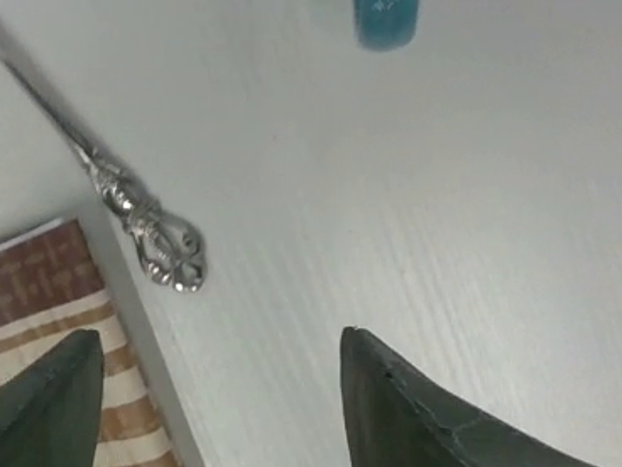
Query: Work out whether point 19,415 or point 254,332 is the more distant one.
Result: point 254,332
Query: Could you estimate how far point 178,93 is from the camera? Give it in meters.
Result: approx. 0.272 m
Query: distance from camera to point 499,4? Give it in meters.
Result: approx. 0.268 m
Query: Now find how far point 518,224 is from point 178,93. Give it in meters.
Result: approx. 0.134 m
Query: distance camera point 65,464
Give it in meters.
Result: approx. 0.115 m
Query: How far away does point 313,371 sit from the point where this was shot? Give it in meters.
Result: approx. 0.284 m
Query: So how far away from us is point 518,224 in this picture? Give it in meters.
Result: approx. 0.277 m
